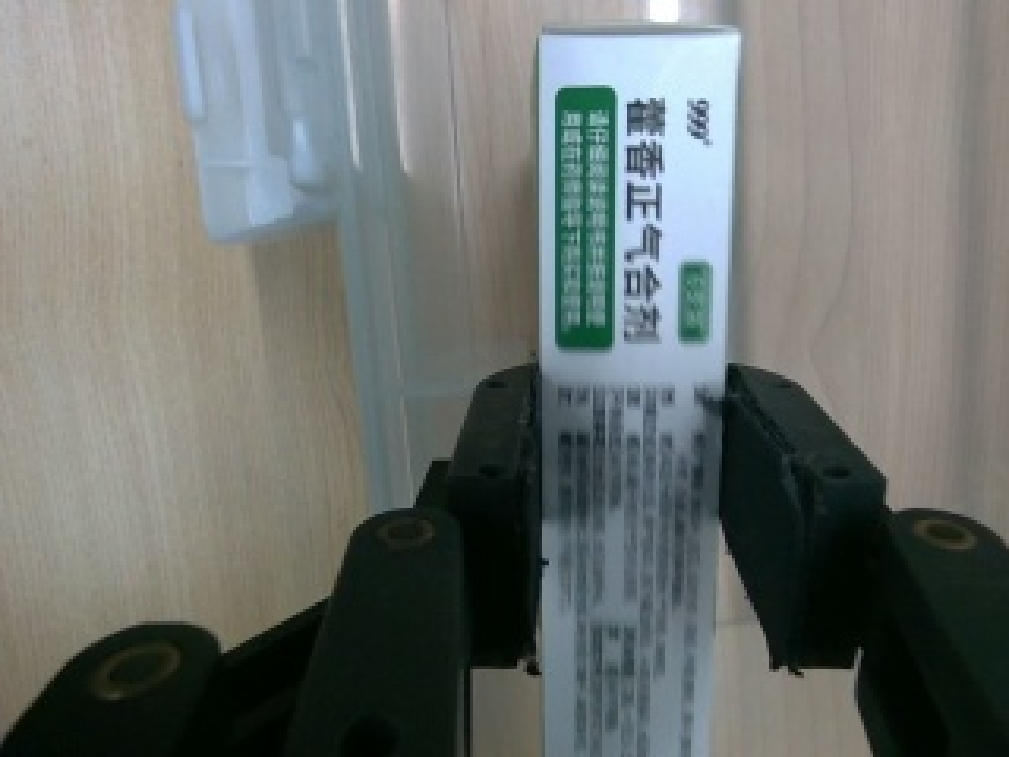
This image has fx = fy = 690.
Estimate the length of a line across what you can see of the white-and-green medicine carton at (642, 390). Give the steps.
True size ≈ 2.3 cm
Opposite edges: (540, 389), (723, 392)
Size in pixels = √((723 − 540)² + (392 − 389)²) = 183 px
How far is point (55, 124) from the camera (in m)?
0.18
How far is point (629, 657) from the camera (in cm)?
9.7
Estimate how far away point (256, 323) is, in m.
0.19
